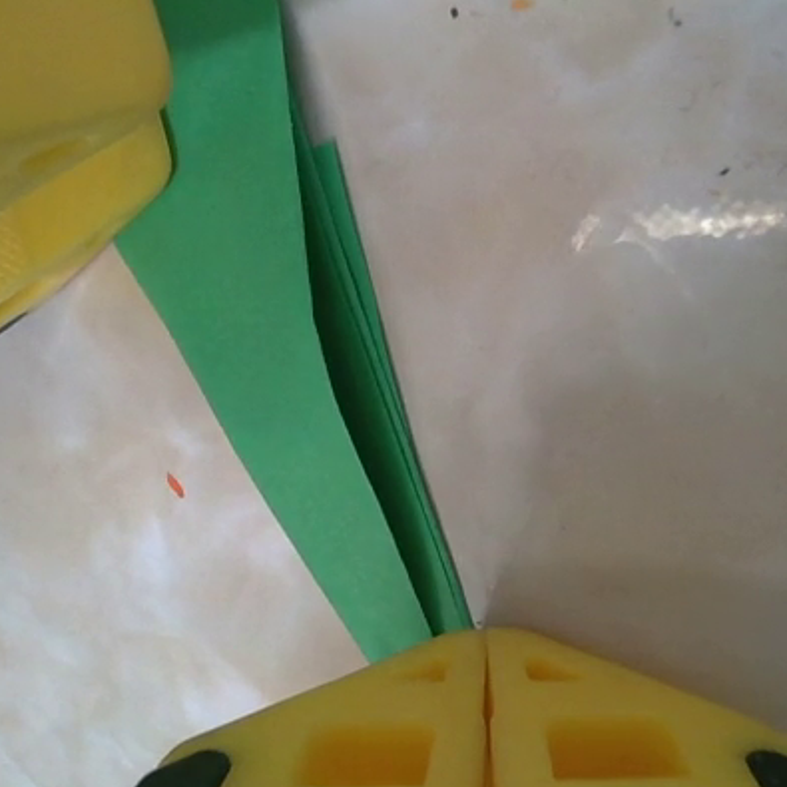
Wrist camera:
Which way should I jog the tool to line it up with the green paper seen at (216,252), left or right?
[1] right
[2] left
2
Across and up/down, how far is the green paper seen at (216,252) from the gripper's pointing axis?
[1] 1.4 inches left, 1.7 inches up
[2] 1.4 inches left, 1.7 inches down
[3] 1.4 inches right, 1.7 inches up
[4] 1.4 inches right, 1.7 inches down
1
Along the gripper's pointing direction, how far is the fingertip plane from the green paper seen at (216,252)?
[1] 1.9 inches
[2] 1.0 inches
2
